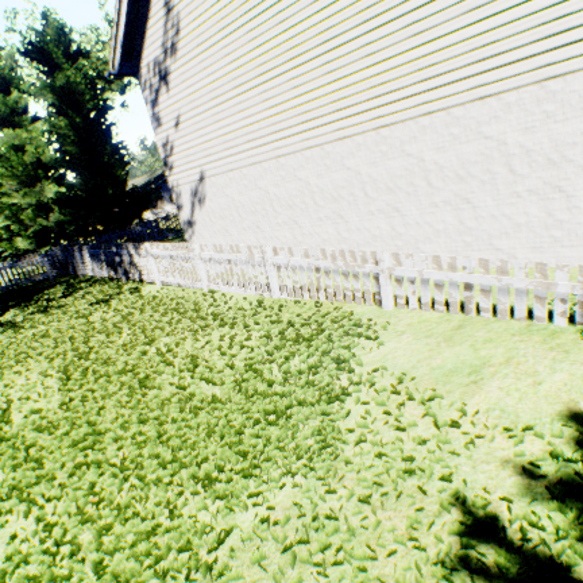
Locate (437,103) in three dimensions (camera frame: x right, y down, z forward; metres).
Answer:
(2.28, -2.96, 7.06)

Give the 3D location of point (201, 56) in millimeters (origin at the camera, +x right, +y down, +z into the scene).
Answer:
(-2112, -5446, 10019)

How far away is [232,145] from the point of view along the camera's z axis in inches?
409

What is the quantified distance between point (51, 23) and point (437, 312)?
23.2 metres

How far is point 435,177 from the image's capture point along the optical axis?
7500mm

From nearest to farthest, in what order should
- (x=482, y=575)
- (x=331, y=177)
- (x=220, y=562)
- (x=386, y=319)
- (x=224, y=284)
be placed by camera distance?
(x=482, y=575) < (x=220, y=562) < (x=386, y=319) < (x=331, y=177) < (x=224, y=284)

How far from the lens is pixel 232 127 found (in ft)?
33.4

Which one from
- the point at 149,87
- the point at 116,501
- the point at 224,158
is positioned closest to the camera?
the point at 116,501

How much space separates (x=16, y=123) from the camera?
25.5 meters

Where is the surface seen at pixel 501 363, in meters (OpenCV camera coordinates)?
(2.12, 0.74, 4.53)

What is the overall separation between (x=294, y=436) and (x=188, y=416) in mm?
1348

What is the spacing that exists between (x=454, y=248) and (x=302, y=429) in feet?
16.2

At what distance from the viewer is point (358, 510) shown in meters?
3.18

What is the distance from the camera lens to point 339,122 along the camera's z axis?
831cm

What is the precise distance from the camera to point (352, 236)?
9035mm

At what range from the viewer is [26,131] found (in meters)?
26.0

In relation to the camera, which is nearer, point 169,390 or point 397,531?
point 397,531

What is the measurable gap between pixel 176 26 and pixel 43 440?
9644 millimetres

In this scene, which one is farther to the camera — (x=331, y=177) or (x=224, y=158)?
(x=224, y=158)

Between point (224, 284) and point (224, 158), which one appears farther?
point (224, 158)

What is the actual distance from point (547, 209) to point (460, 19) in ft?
9.88

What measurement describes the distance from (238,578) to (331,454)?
1.30 m

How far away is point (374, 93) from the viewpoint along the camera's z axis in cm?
767
